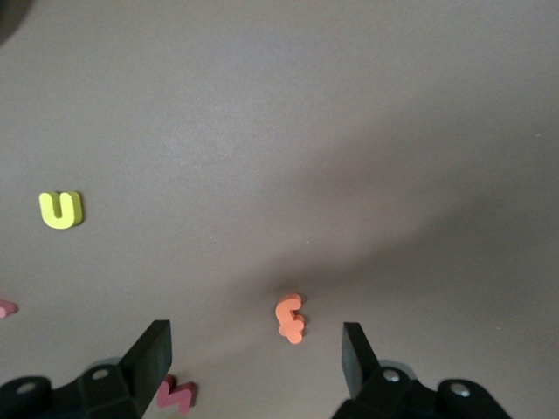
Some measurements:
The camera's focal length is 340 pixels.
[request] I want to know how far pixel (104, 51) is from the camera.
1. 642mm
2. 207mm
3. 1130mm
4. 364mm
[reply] 2. 207mm
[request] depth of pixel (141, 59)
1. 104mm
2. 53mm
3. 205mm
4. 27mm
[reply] 3. 205mm
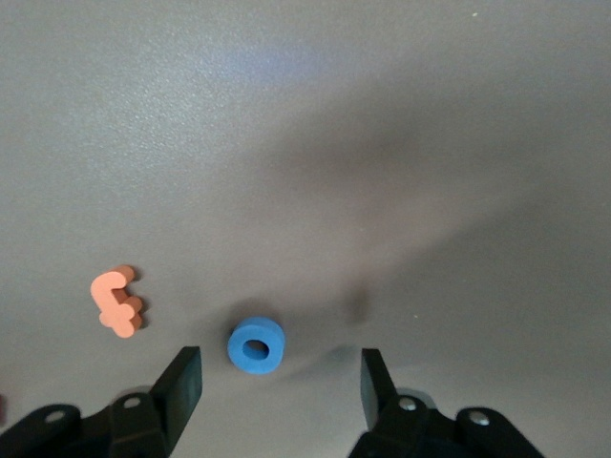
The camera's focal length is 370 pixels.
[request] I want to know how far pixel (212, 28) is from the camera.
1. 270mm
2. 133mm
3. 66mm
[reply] 2. 133mm
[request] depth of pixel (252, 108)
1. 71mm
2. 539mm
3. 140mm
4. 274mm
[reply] 3. 140mm
